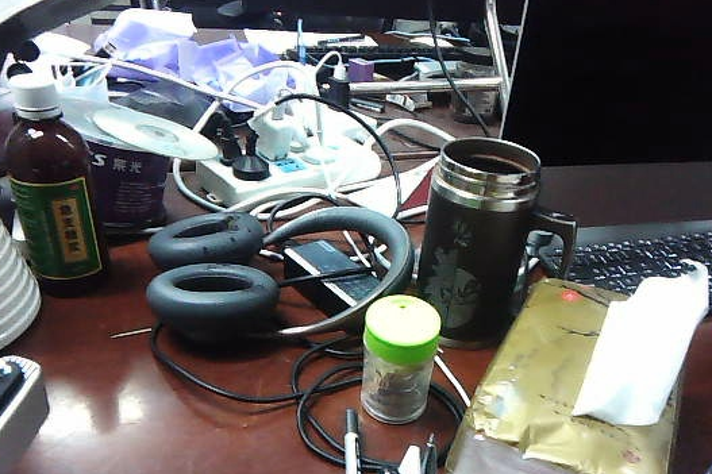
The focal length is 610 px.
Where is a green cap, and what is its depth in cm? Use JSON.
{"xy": [401, 324], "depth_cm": 40.4}
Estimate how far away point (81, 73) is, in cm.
77.4
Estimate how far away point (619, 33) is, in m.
0.471
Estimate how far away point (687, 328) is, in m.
0.327
